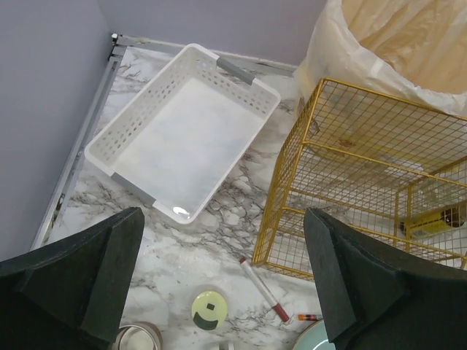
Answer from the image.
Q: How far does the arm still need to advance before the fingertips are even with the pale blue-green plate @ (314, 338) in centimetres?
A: About 1.4 centimetres
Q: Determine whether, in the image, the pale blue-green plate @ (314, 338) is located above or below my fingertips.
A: Below
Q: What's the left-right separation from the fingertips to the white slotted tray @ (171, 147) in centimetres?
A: 11.8 centimetres left
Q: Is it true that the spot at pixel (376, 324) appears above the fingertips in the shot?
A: No
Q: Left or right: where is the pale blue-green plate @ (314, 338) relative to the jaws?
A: Right
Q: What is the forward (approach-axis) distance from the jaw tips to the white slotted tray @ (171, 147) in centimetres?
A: About 32.0 centimetres
